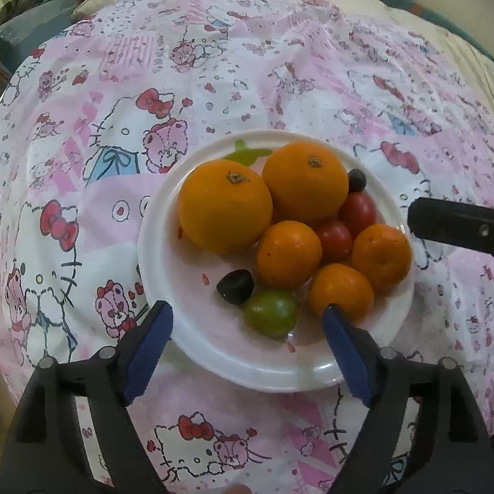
Any idea how wide the green fruit located at (271,311) is (meters)? Answer in a sentence.
Answer:
The real width of the green fruit located at (271,311) is roughly 0.032 m.
Now determine: the pink cartoon-print cloth or the green fruit located at (271,311), which is farther from the camera? Answer in a sentence.
Answer:
When the pink cartoon-print cloth and the green fruit located at (271,311) are compared by camera distance, the farther is the pink cartoon-print cloth.
